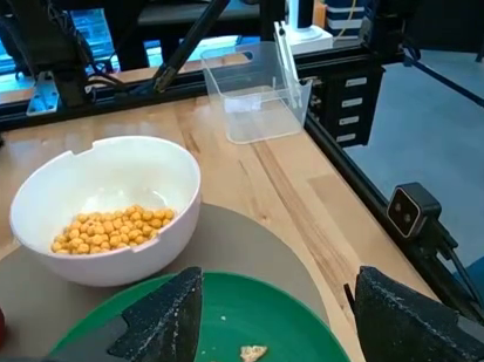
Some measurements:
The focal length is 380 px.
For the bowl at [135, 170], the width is 6.8 in.
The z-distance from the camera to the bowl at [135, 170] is 17.5 in.
